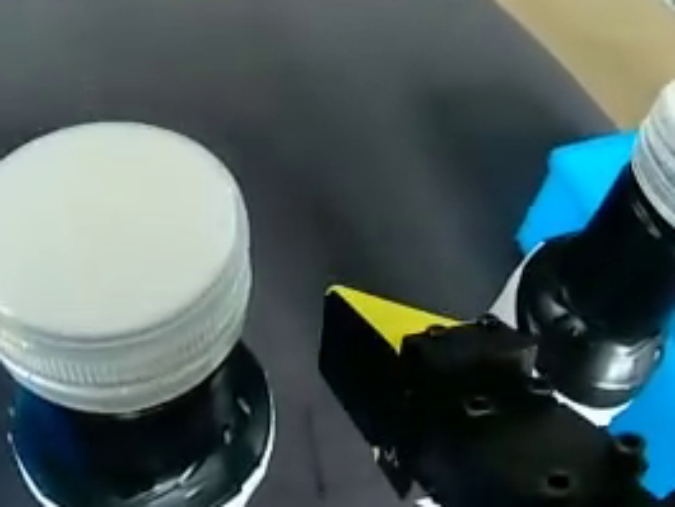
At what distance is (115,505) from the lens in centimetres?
9.6

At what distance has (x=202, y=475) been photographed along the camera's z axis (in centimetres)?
10.3

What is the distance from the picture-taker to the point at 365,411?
96 mm

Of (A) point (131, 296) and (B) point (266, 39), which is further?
(B) point (266, 39)

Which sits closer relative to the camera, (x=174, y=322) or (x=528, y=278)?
(x=174, y=322)

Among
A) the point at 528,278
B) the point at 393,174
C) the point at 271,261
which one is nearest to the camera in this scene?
the point at 528,278

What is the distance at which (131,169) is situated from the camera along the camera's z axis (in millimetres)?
72

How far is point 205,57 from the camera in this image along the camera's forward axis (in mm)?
426

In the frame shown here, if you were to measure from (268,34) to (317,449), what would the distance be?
1.202ft

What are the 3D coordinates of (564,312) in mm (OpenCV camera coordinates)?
(68, 21, 150)

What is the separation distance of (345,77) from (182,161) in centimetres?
38.7

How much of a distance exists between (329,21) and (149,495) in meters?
0.481

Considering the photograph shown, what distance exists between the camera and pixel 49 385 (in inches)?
2.68

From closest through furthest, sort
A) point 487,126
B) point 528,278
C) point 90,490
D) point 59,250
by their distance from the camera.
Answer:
1. point 59,250
2. point 90,490
3. point 528,278
4. point 487,126

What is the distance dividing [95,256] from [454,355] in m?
0.054

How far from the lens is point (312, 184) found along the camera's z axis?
0.355 m

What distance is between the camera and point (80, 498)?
0.095m

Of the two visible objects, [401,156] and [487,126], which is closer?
[401,156]

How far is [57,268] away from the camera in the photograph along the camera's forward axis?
0.062 metres

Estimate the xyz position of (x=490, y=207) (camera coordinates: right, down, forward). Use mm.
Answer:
(108, -26, 369)

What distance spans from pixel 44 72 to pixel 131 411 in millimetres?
406

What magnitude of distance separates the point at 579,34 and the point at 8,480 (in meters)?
2.640

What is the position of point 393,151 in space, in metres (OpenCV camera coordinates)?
(0.042, -0.071, 0.388)
